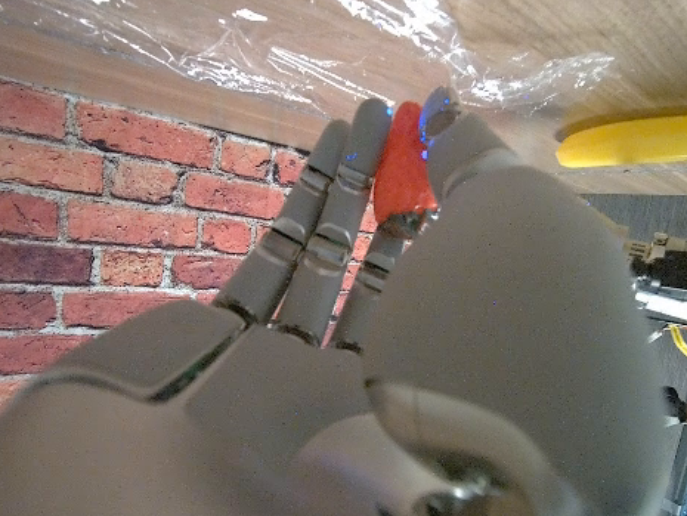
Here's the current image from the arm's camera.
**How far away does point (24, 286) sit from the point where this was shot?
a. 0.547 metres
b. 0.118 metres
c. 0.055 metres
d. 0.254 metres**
a. 0.547 metres

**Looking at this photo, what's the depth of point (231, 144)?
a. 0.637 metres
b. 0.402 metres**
a. 0.637 metres

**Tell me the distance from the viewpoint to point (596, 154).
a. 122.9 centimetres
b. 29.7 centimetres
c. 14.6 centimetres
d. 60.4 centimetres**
b. 29.7 centimetres

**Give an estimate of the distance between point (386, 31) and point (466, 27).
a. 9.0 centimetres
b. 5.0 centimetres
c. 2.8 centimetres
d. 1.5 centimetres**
b. 5.0 centimetres

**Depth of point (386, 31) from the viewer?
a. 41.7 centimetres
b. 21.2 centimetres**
b. 21.2 centimetres

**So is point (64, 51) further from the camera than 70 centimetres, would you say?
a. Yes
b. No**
b. No

